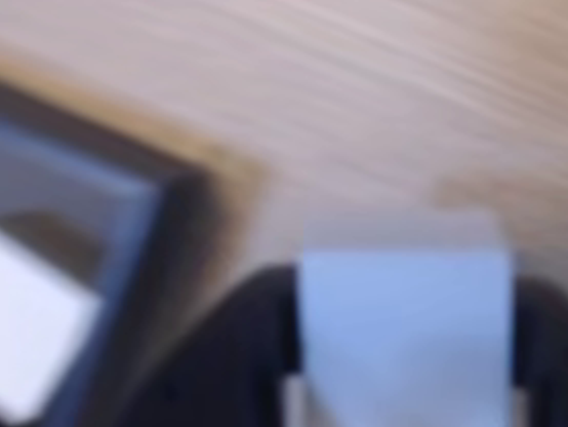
Input: Which sits in front relative to the camera, the point at x=556, y=220 or the block at x=407, y=343?
Output: the block at x=407, y=343
